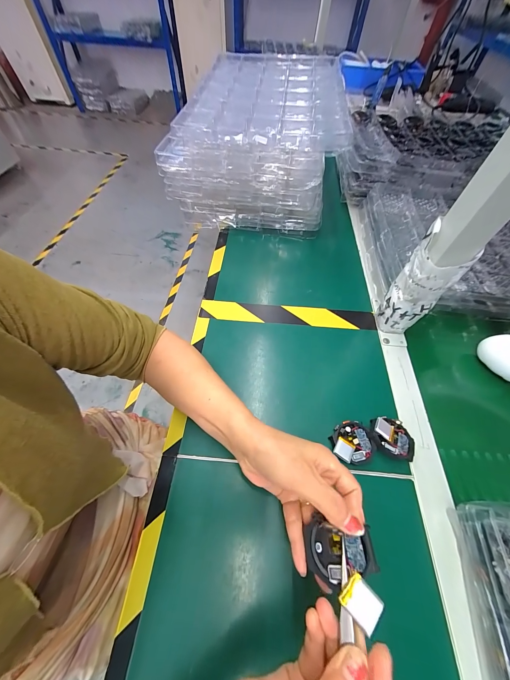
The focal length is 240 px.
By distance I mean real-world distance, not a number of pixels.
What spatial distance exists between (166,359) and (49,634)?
33.2cm

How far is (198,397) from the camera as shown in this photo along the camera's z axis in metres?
0.268

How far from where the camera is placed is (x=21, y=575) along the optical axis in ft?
0.592

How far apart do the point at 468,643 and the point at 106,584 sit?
42.7 cm

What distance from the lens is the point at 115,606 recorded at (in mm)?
341

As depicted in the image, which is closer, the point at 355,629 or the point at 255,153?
the point at 355,629

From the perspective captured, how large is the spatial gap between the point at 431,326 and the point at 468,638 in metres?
0.410

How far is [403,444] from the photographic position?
0.976 ft

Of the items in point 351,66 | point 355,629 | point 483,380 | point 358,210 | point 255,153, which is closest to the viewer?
point 355,629

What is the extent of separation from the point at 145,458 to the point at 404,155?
0.798m

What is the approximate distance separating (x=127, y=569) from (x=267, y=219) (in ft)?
2.135

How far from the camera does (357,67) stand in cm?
128.6

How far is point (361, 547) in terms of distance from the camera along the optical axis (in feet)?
0.613

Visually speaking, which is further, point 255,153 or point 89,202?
point 89,202

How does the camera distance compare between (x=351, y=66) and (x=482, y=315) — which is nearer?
(x=482, y=315)

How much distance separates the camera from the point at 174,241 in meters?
1.728

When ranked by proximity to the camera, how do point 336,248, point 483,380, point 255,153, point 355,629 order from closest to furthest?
point 355,629 → point 483,380 → point 255,153 → point 336,248

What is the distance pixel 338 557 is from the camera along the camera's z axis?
0.631 feet

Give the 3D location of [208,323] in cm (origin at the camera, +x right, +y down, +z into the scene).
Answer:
(-7.8, -2.7, 40.6)

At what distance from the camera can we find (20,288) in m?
0.172

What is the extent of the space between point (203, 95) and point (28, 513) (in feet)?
2.390

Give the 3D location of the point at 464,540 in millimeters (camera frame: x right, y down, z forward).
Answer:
(215, 206, 250)

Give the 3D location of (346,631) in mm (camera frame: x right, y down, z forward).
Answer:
(60, 191, 159)
